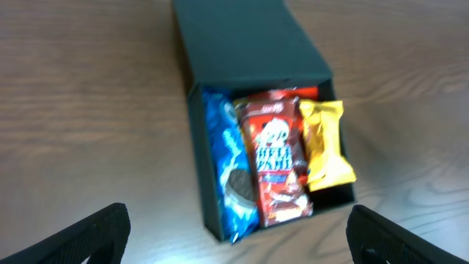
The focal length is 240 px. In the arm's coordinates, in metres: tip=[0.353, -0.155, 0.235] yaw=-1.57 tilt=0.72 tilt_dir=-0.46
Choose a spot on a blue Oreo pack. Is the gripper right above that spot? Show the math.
Blue Oreo pack: pixel (237, 197)
Going straight down, the gripper lands at: (168, 186)
Gap right in the picture: about 0.062 m
Gap up in the picture: about -0.007 m
Picture right, in the arm's axes = (cos(yaw), sin(yaw)) = (cos(-1.57), sin(-1.57)) = (0.001, -1.000)
Picture up, in the arm's axes = (-sin(yaw), cos(yaw)) = (1.000, 0.001)
Move = gap right * picture right + gap up * picture up = 0.062 * (0.001, -1.000) + (-0.007) * (1.000, 0.001) = (-0.007, -0.062) m
New position = tip + move = (0.353, -0.155) + (-0.007, -0.062) = (0.346, -0.217) m
Distance to move = sqrt((-0.007)^2 + (-0.062)^2) = 0.062 m
Lined up (within 0.02 m)? 0.062 >= 0.02, so no
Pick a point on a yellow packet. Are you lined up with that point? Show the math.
Yellow packet: pixel (331, 173)
Going straight down, the gripper lands at: (168, 186)
Gap right in the picture: about 0.194 m
Gap up in the picture: about 0.020 m
Picture right, in the arm's axes = (cos(yaw), sin(yaw)) = (cos(-1.57), sin(-1.57)) = (0.001, -1.000)
Picture up, in the arm's axes = (-sin(yaw), cos(yaw)) = (1.000, 0.001)
Move = gap right * picture right + gap up * picture up = 0.194 * (0.001, -1.000) + 0.020 * (1.000, 0.001) = (0.020, -0.194) m
New position = tip + move = (0.353, -0.155) + (0.020, -0.194) = (0.373, -0.349) m
Distance to move = sqrt(0.020^2 + (-0.194)^2) = 0.195 m
Lined up (within 0.02 m)? 0.195 >= 0.02, so no
